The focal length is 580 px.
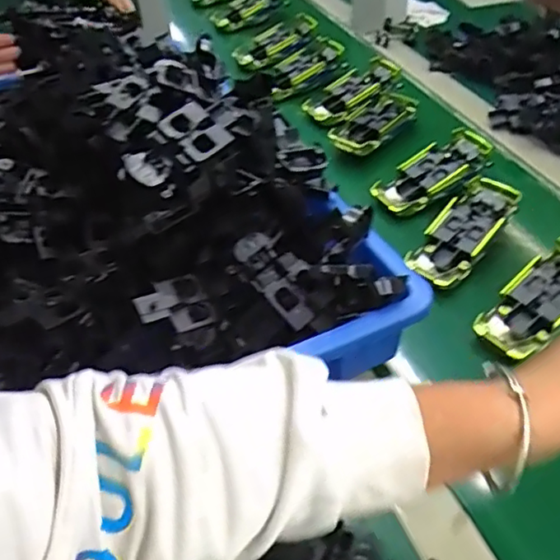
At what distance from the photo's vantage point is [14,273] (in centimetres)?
44.2

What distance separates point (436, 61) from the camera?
851mm

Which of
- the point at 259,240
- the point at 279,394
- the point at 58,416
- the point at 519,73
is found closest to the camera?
the point at 58,416

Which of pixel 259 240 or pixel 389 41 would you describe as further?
pixel 389 41

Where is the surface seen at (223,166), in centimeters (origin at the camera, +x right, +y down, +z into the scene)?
(-4.1, -8.2, 42.2)

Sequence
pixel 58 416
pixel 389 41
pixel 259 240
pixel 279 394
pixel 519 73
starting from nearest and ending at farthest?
pixel 58 416 < pixel 279 394 < pixel 259 240 < pixel 519 73 < pixel 389 41

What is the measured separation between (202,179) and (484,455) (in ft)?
0.84

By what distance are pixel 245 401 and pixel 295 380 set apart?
0.03 metres

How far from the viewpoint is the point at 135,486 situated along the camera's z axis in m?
0.25

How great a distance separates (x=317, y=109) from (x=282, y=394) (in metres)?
0.56

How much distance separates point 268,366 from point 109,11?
916mm

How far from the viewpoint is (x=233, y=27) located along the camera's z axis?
993 mm

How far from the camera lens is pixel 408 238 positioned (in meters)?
0.62

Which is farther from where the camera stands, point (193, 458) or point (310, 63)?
point (310, 63)

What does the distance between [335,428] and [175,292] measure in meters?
0.20

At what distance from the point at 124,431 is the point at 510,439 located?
0.18m

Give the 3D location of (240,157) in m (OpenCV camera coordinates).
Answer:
(-0.029, -0.090, 0.429)

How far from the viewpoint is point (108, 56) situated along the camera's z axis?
52.7cm

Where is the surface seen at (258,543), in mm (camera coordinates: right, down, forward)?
(-10, 123, 272)

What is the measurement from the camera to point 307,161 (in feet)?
1.52

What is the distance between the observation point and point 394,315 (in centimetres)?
40.8

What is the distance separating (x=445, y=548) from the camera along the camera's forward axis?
14.25 inches

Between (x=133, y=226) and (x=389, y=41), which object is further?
(x=389, y=41)
